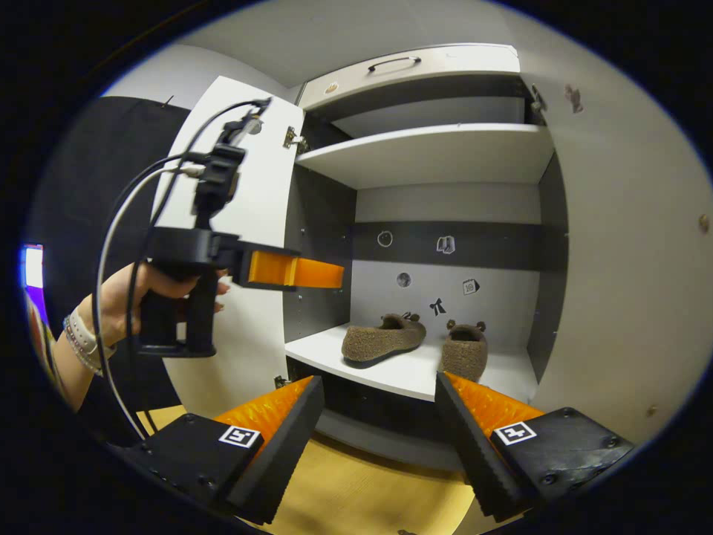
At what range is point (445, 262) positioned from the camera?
543mm

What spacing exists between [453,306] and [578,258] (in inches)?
14.19

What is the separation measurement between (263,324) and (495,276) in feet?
1.69

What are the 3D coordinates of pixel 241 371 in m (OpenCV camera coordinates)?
(-0.225, 0.221, 0.373)

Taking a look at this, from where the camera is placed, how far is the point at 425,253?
1.873ft

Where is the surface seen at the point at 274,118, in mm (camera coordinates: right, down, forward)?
(-186, -367, 397)

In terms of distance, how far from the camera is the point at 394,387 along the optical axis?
320mm

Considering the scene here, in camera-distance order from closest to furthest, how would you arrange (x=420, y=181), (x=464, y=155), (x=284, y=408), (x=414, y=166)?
1. (x=284, y=408)
2. (x=464, y=155)
3. (x=414, y=166)
4. (x=420, y=181)

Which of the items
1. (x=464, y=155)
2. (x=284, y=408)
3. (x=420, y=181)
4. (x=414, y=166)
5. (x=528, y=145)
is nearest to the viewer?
(x=284, y=408)

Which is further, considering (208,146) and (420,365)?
(420,365)

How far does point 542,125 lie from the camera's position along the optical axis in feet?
0.73

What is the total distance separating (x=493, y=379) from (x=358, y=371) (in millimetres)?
238

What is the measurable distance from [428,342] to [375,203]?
0.45m

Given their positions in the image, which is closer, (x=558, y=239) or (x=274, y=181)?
(x=558, y=239)

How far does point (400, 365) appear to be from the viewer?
398 millimetres

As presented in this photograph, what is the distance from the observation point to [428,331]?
22.06 inches

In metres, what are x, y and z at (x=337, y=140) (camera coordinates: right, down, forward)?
(-0.062, -0.416, 0.592)

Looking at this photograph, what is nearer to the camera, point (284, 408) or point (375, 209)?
point (284, 408)

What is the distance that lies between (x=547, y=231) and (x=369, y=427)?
624 mm

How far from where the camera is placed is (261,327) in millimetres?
423

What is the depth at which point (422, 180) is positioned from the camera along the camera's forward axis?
0.56m

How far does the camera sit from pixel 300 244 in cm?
51.3

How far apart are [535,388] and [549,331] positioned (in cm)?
11.0
